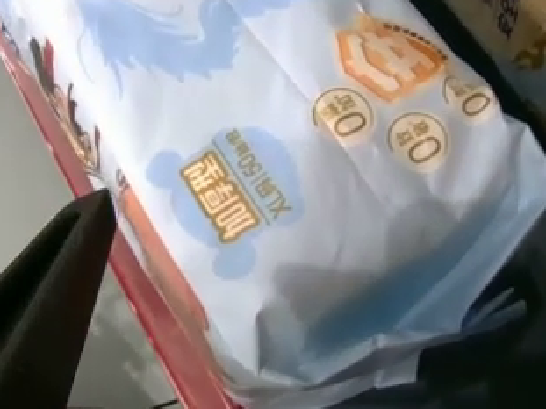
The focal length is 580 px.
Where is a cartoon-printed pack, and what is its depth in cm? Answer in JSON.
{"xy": [308, 151], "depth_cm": 9.8}
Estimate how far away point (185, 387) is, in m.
0.216
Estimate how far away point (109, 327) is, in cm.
105.8
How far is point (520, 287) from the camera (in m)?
0.198
